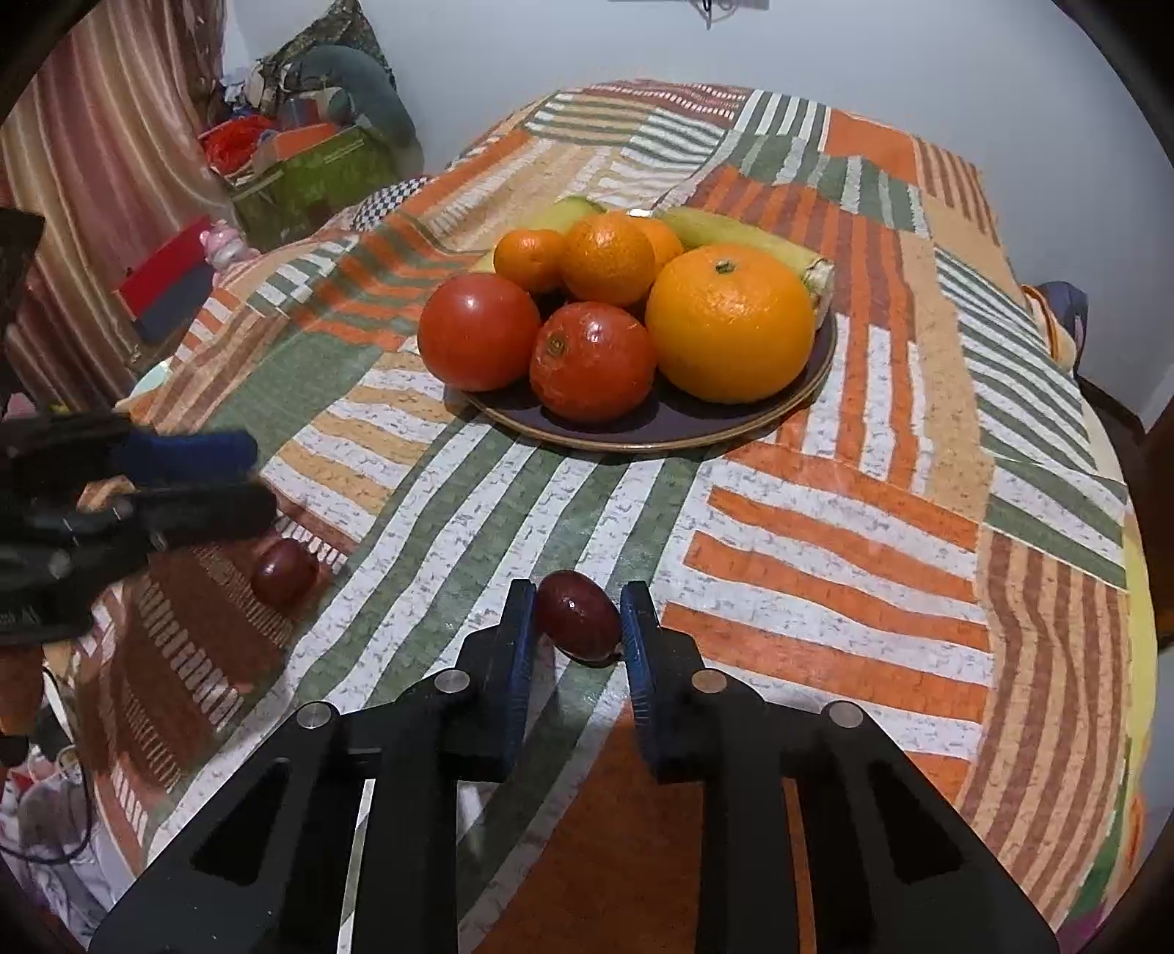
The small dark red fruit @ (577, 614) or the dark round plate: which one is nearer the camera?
The small dark red fruit is in front.
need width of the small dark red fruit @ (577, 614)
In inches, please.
1.1 inches or so.
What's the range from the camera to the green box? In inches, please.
40.6 inches, roughly.
